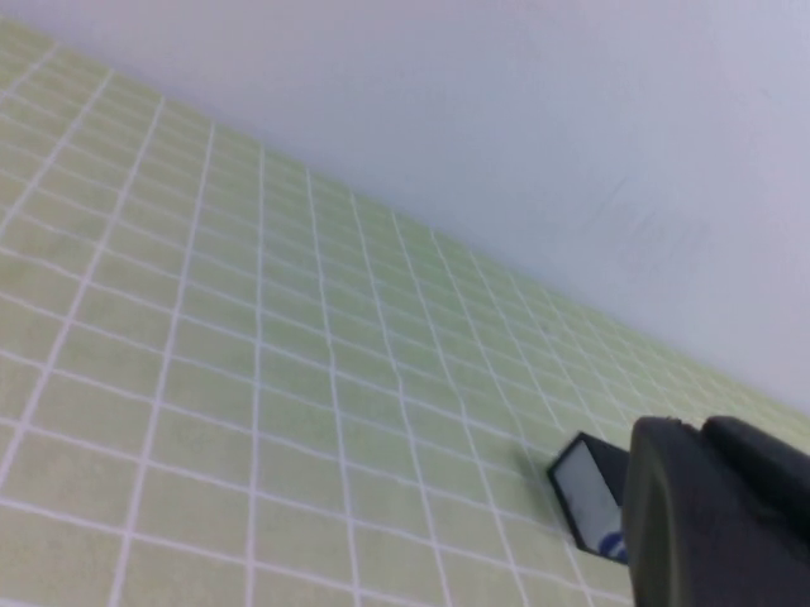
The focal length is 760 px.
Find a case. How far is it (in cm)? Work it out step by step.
Location: (585, 495)
Endpoints: (586, 550), (588, 435)
Apparent size = √((588 − 586)² + (550 − 435)²) = 115 px
Physical size ≈ 7.1 cm
Distance = focal length × physical size ÷ apparent size = 760 × 7.1 ÷ 115 = 46.9 cm
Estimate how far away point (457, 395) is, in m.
0.528
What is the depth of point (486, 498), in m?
0.437
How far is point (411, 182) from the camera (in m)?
0.797
